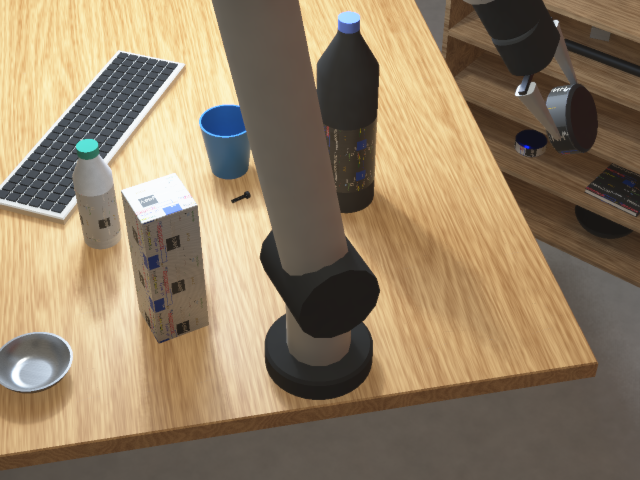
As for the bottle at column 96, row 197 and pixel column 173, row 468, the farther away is pixel column 173, row 468.
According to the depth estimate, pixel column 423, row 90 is 192 cm from the camera.
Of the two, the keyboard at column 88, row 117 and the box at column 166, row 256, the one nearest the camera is the box.
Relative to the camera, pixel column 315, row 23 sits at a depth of 208 cm.
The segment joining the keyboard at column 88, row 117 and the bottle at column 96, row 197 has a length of 31 cm.
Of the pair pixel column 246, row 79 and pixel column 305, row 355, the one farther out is pixel column 305, row 355.
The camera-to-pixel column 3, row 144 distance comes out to 181 cm.
